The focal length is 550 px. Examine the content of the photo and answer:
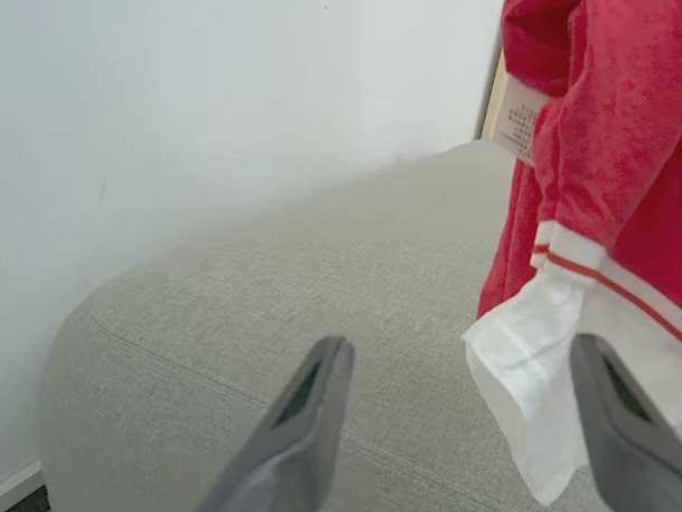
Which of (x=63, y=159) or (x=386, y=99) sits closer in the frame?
(x=63, y=159)

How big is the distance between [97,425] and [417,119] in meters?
1.000

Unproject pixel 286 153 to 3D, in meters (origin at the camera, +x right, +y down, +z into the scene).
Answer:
(-0.078, -0.155, 0.872)

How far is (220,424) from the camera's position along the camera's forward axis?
1.280ft

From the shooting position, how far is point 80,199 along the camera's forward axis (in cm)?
60.0

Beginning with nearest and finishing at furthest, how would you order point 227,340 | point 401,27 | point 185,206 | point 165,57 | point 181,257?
point 227,340 → point 181,257 → point 165,57 → point 185,206 → point 401,27

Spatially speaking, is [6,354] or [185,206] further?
[185,206]

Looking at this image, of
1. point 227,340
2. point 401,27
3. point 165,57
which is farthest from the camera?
point 401,27

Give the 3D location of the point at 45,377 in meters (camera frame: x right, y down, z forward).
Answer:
(-0.238, 0.100, 0.480)

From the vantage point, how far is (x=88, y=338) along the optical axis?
0.456 m

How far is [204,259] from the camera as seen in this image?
0.513m

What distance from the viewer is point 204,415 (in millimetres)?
397

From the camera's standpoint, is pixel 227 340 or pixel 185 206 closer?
pixel 227 340

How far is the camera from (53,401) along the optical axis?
467 millimetres

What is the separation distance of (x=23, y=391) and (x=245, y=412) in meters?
0.338

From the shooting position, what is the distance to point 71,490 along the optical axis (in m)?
0.480

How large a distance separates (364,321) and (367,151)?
706 mm

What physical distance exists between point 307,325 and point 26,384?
0.351 metres

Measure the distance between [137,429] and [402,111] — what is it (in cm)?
91.3

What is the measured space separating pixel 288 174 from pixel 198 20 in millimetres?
282

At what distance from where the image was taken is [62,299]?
0.616 m

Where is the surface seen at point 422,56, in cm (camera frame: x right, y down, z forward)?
(17.4, -42.1, 117.3)

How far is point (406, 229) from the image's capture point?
1.956 ft
